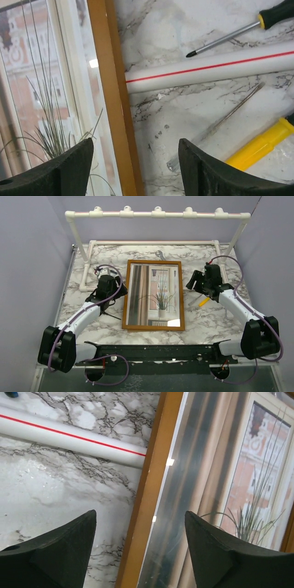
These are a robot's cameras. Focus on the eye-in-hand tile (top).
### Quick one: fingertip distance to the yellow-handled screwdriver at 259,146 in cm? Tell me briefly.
The yellow-handled screwdriver at 259,146 is 13.3 cm away.

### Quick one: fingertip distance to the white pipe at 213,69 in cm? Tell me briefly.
The white pipe at 213,69 is 10.6 cm away.

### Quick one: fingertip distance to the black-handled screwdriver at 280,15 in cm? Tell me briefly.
The black-handled screwdriver at 280,15 is 17.0 cm away.

